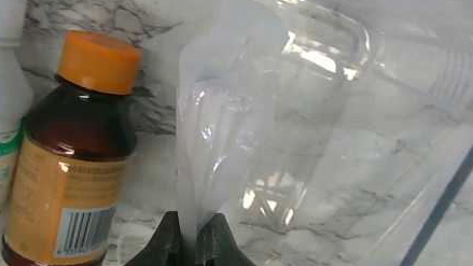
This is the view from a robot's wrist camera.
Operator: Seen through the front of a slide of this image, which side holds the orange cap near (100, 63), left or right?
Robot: Left.
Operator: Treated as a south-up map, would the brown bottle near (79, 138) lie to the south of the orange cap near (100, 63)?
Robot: No.
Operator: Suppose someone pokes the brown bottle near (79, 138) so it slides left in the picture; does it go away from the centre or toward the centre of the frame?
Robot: Away from the centre.
